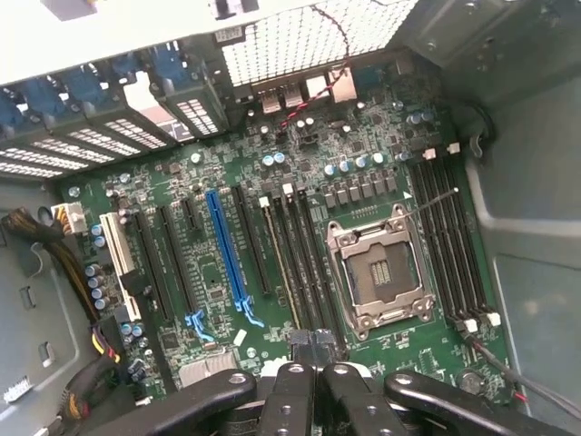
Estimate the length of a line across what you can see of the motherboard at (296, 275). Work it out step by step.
Physical size ≈ 30.9 cm
Edges: (120, 331), (476, 220)
Apparent size = √((476 − 120)² + (331 − 220)²) = 373 px
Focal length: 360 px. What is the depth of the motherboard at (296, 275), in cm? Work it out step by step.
Depth = focal length × physical size ÷ apparent size = 360 × 30.9 ÷ 373 = 29.8 cm
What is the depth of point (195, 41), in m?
0.178
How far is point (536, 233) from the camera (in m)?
0.243
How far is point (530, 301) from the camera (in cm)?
26.7
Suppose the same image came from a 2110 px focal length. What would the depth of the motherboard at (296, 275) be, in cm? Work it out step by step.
Depth = focal length × physical size ÷ apparent size = 2110 × 30.9 ÷ 373 = 174.8 cm
